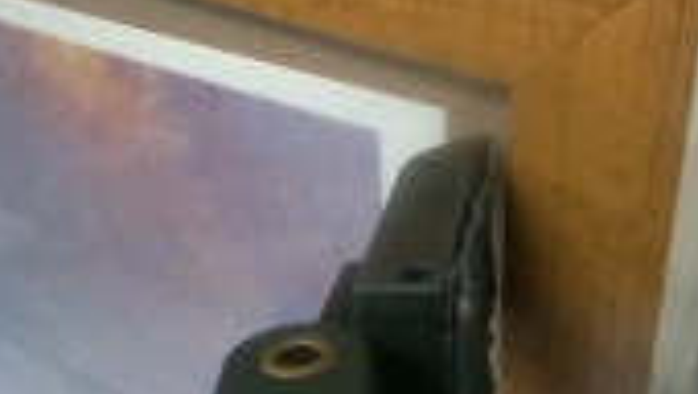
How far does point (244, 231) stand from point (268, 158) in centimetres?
2.1

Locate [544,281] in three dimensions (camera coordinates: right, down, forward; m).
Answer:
(0.020, 0.009, 0.092)

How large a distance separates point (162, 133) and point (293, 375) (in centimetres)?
9.3

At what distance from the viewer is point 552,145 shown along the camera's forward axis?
0.086 metres

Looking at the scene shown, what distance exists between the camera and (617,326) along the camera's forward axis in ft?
0.284

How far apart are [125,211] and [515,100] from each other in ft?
0.352

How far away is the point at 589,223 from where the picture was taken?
8.5 cm

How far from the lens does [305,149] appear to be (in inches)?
4.98

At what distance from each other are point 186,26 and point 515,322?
0.220ft

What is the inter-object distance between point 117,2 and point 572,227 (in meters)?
0.088

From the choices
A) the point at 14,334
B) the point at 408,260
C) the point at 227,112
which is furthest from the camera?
the point at 14,334

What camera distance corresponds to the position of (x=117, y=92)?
0.524 ft

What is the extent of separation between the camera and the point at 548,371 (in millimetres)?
94

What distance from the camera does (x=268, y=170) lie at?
0.136 m

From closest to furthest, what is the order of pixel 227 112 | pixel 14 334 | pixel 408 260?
pixel 408 260 < pixel 227 112 < pixel 14 334

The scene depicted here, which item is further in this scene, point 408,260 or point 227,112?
point 227,112

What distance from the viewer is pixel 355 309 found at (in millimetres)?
73

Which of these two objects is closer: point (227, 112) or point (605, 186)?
point (605, 186)

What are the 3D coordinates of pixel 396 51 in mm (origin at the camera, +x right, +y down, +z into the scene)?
(5, -16, 97)

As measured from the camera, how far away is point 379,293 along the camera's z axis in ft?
0.236

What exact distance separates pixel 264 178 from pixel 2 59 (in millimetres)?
71

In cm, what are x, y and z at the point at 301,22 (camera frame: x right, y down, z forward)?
(-0.5, -2.0, 10.5)
